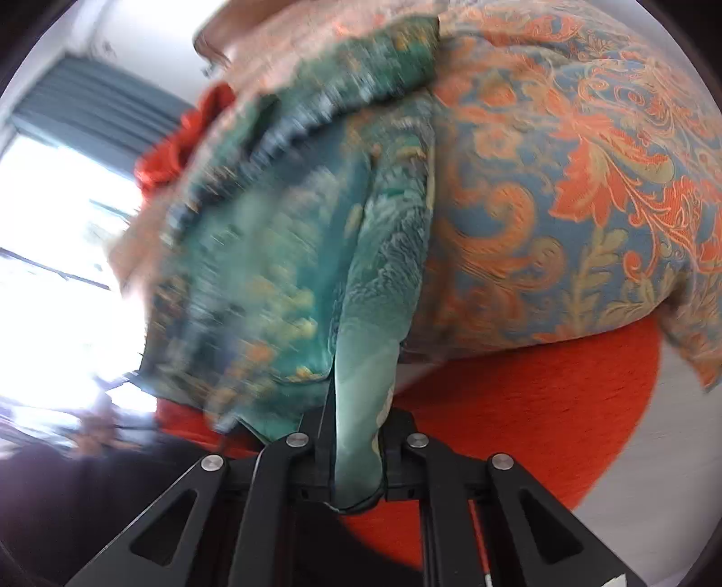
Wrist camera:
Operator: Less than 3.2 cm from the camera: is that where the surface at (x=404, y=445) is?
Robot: no
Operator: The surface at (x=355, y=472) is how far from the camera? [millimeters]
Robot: The camera is 73 mm from the surface at (x=355, y=472).
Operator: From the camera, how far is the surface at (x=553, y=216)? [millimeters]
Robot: About 131 mm from the camera.
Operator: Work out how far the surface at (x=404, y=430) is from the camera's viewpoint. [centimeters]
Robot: Estimated at 8.6 cm.
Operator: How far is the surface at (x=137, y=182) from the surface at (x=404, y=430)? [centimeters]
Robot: Somewhere around 122.8 cm.
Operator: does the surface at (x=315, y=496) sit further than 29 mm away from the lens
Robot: yes
